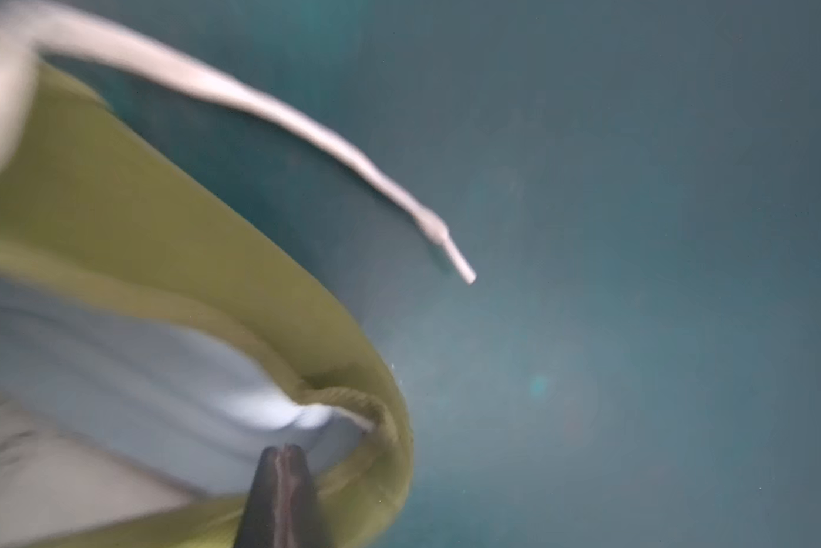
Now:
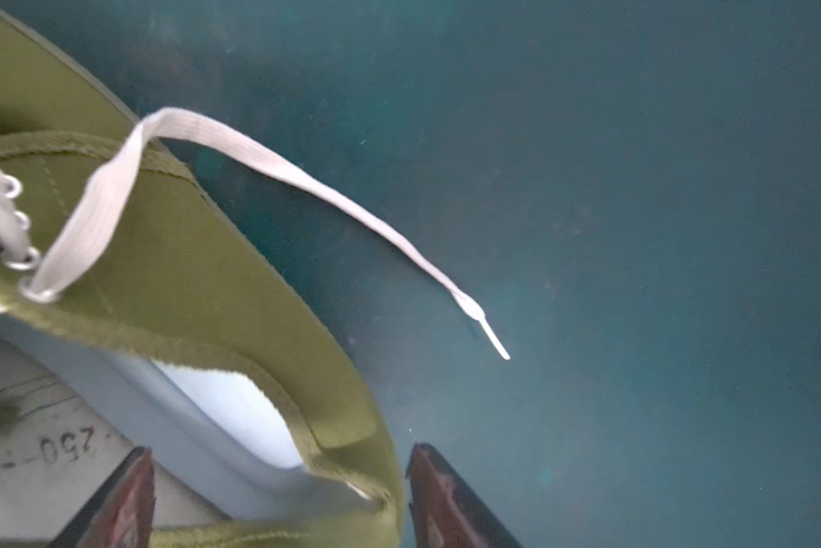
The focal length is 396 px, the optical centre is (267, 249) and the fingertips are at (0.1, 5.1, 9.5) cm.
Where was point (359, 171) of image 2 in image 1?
[291, 80]
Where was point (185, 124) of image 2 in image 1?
[83, 38]
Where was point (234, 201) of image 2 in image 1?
[159, 132]
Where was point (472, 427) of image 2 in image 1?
[451, 350]
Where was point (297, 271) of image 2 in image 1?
[245, 203]
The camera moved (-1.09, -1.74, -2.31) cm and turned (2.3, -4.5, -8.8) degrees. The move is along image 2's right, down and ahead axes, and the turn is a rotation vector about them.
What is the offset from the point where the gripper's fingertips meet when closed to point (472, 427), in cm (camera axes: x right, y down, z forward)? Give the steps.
Same point in image 1: (451, 350)
Lens distortion: small, but non-square pixels can throw off triangulation
Depth ≈ 19.3 cm
Right of the camera ≈ 10.0 cm
Down from the camera ≈ 8.1 cm
Offset = (right, down, depth) − fingertips = (10.0, 8.1, 19.3) − (0.1, 5.1, 9.5) = (9.9, 3.0, 9.8) cm
Would closing now pinch that exact spot? no
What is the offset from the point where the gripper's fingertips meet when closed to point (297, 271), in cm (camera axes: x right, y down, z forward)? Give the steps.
Same point in image 1: (245, 203)
Lens distortion: small, but non-square pixels can throw off triangulation
Depth ≈ 17.9 cm
Right of the camera = (x − centre x) × depth / focal length = (297 − 267) × 17.9 / 396 = 1.4 cm
Down from the camera = (y − centre y) × depth / focal length = (271 − 249) × 17.9 / 396 = 1.0 cm
Offset = (right, down, depth) − fingertips = (1.4, 1.0, 17.9) − (0.1, 5.1, 9.5) = (1.3, -4.1, 8.4) cm
Would closing now pinch that exact spot? no
